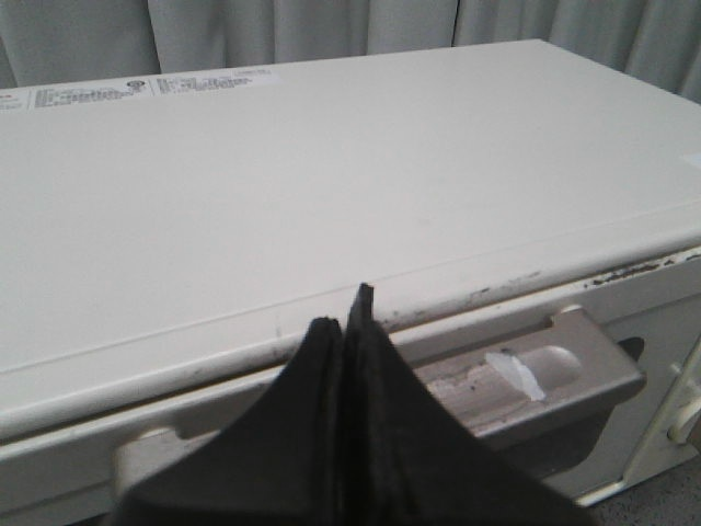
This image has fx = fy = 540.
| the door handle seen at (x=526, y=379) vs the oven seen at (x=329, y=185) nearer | the door handle |
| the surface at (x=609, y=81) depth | 30.1 centimetres |
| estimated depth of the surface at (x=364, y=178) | 19.5 centimetres |
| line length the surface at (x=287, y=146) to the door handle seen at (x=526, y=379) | 13.2 centimetres |
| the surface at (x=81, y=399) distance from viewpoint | 11.4 centimetres |
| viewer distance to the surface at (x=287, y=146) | 21.8 centimetres |
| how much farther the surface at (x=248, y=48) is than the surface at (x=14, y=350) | 36.4 centimetres |
